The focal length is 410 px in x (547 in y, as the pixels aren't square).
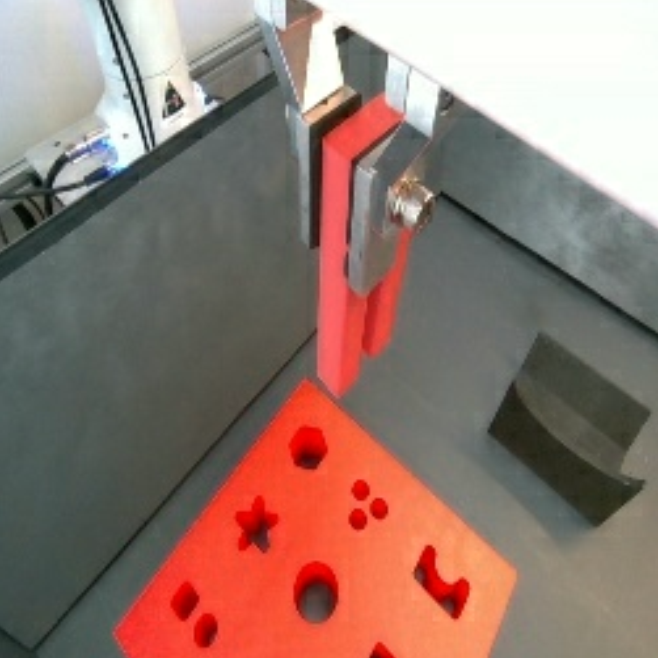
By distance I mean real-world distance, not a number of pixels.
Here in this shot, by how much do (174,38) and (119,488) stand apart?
0.431m

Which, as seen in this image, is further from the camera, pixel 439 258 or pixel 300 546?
pixel 439 258

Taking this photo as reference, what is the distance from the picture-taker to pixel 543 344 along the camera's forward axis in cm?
47.0

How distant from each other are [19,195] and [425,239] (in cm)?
56.5

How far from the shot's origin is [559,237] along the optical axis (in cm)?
55.7

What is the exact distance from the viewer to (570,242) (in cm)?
55.2

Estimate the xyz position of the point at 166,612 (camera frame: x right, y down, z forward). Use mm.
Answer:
(-129, 168, 319)

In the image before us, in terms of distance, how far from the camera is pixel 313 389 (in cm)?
41.6

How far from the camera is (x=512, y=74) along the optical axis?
0.234ft

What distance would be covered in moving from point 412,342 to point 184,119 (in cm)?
39.4

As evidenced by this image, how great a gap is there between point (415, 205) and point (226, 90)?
94.5cm

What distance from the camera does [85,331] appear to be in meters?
0.364

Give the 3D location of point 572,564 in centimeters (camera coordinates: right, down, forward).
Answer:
(22.9, 16.7, 38.7)

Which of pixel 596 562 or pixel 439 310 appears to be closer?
pixel 596 562

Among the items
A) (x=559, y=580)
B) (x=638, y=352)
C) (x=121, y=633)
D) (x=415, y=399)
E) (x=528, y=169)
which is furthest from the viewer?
(x=528, y=169)

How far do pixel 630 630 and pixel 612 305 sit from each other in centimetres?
30.1

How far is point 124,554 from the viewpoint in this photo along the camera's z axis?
38.5 centimetres

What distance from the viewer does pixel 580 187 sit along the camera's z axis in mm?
548

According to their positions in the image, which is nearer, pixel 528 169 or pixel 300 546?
pixel 300 546

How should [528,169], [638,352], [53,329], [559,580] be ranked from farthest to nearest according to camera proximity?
[528,169]
[638,352]
[559,580]
[53,329]

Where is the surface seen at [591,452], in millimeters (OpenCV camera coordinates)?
(276, 97, 434)

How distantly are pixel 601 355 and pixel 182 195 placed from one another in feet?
1.658

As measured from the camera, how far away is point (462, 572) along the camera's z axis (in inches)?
13.19
